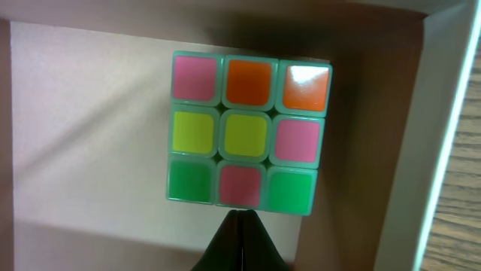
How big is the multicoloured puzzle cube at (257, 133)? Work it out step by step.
True span ≈ 5.4 cm
Edges: (170, 125), (322, 140)
Apparent span = √((322 - 170)² + (140 - 125)²) = 153 px
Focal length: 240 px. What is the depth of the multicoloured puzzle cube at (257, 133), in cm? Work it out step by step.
Distance = focal length · true span / apparent span = 240 · 5.4 / 153 = 8.5 cm
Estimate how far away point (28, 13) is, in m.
0.12
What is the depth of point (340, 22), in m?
0.08
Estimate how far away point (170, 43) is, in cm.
13.8
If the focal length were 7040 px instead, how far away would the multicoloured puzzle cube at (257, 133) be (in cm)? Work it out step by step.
Distance = focal length · true span / apparent span = 7040 · 5.4 / 153 = 248.5 cm
